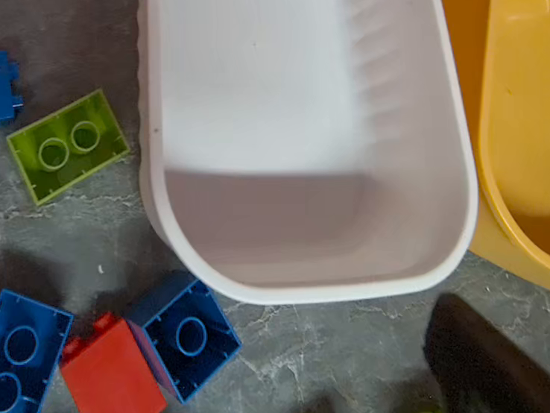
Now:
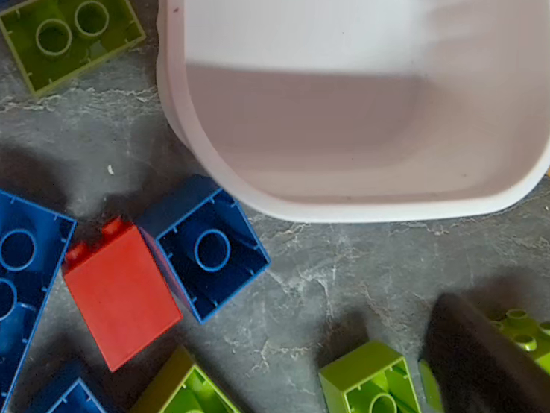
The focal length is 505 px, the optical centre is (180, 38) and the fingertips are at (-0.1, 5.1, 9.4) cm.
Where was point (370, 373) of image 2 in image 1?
out of view
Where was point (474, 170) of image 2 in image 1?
[410, 252]
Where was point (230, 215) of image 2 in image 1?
[206, 306]
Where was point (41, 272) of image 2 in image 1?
[41, 366]
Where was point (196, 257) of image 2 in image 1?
[177, 343]
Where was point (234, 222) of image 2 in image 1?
[210, 312]
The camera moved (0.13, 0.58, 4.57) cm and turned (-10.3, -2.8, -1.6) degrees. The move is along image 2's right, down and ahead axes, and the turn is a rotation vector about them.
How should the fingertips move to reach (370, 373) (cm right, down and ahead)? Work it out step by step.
Match in image 1: out of view, so can't triangulate
Depth by eye ~ 20.5 cm
Right of the camera ~ 7.8 cm
Down from the camera ~ 12.7 cm
From the fingertips = (right, down, depth) - fingertips = (7.8, 12.7, 20.5) - (-0.1, 5.1, 9.4) = (7.9, 7.6, 11.1) cm
Would closing now pinch that exact spot? no
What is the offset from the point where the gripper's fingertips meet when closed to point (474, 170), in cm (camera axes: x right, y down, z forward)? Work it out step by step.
Match in image 1: (410, 252)
Lens distortion: small
Corrected for the turn = (410, 252) rotated by (10.3, 2.8, 1.6) degrees = (421, 161)
Parallax in x = 421 - 474 = -53 px
Pixels from centre = 421 - 180 = 241 px
Depth = (focal length * move right - pixels from centre * move ahead) / parallax = (505 * 0.13 - 241 * 4.57) / (-53) = (65.65 - 1101.37) / (-53) = -1035.72 / (-53) = 19.5 cm
Right of the camera ~ 11.4 cm
Down from the camera ~ 4.8 cm
From the fingertips = (right, down, depth) - fingertips = (11.4, 4.8, 19.5) - (-0.1, 5.1, 9.4) = (11.5, -0.3, 10.1) cm
Would closing now pinch that exact spot? no
